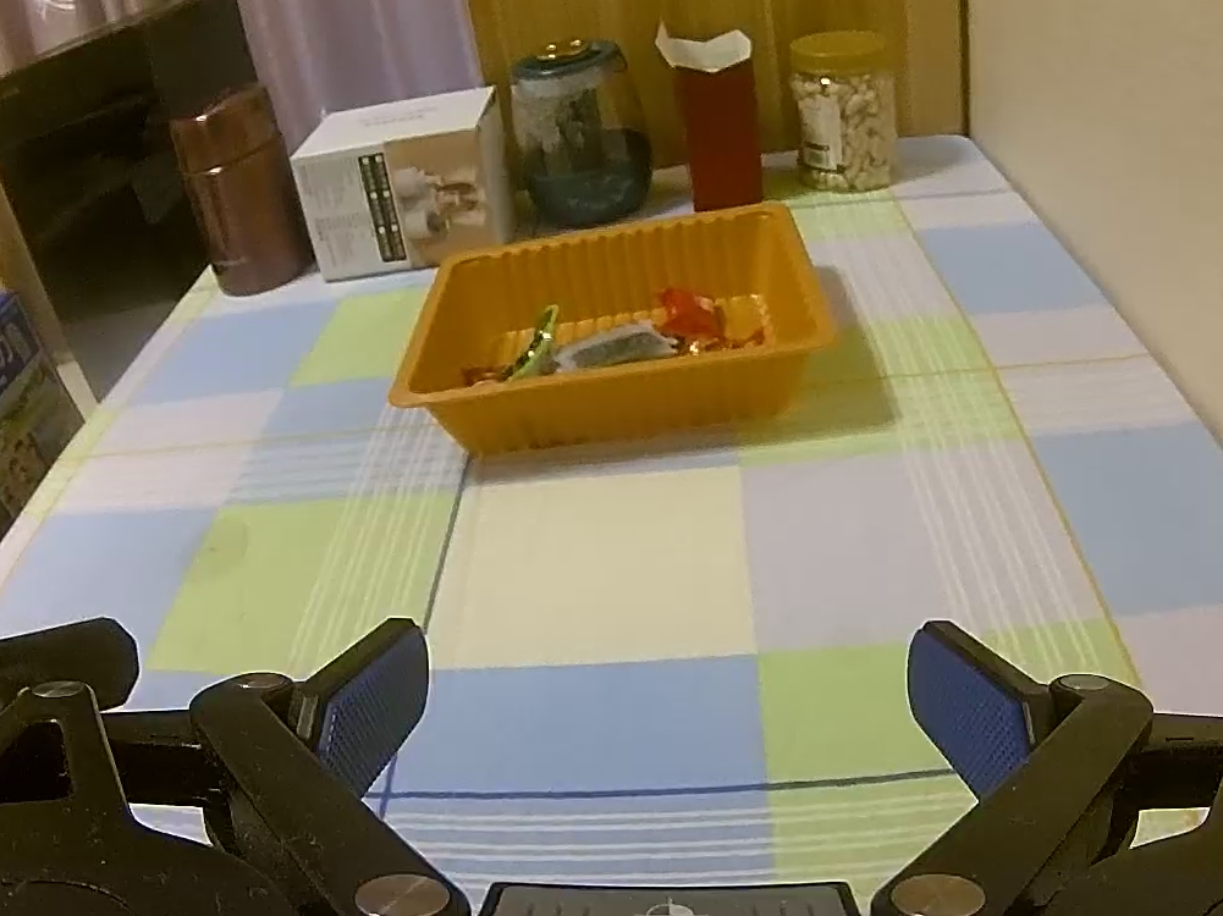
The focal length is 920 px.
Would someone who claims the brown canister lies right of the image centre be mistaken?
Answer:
yes
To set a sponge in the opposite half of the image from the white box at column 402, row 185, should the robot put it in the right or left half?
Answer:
right
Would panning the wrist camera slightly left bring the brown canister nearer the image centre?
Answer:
yes
